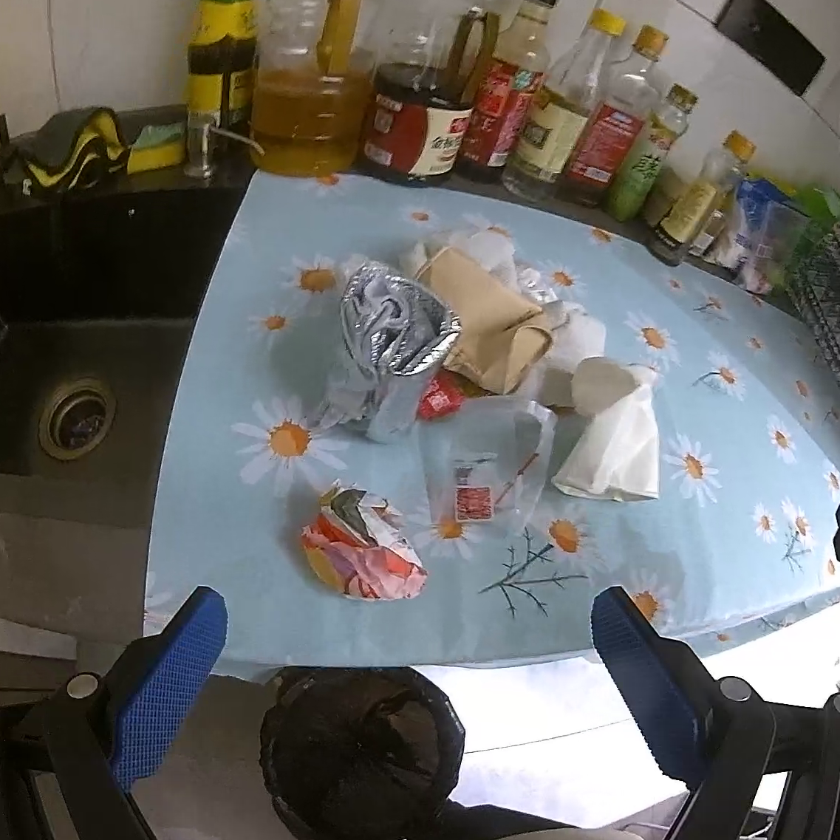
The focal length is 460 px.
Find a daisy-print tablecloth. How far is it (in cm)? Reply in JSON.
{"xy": [335, 623], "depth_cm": 22.0}
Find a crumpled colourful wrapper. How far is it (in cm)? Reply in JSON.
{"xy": [362, 545], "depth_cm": 20.0}
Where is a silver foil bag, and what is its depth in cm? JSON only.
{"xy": [388, 335], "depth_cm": 20.7}
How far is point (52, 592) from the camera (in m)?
0.19
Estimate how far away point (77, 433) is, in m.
0.42
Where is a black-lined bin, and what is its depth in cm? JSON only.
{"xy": [357, 764], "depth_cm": 56.3}
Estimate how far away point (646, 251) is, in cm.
45.7
